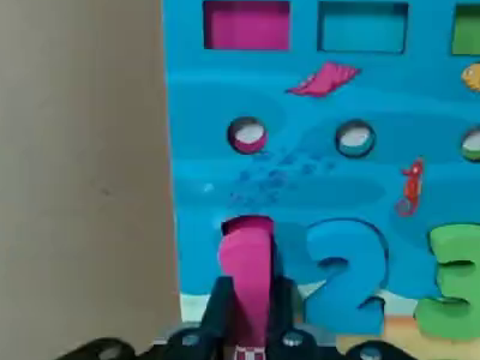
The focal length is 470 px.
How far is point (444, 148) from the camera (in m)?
0.139
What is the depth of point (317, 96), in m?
0.137
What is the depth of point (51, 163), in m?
0.156
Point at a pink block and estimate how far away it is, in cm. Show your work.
Location: (247, 241)
Edges: (243, 344), (246, 216)
Apparent size = √((246 − 243)² + (344 − 216)²) = 128 px
Physical size ≈ 3.9 cm
Depth = focal length × physical size ÷ apparent size = 470 × 3.9 ÷ 128 = 14.3 cm
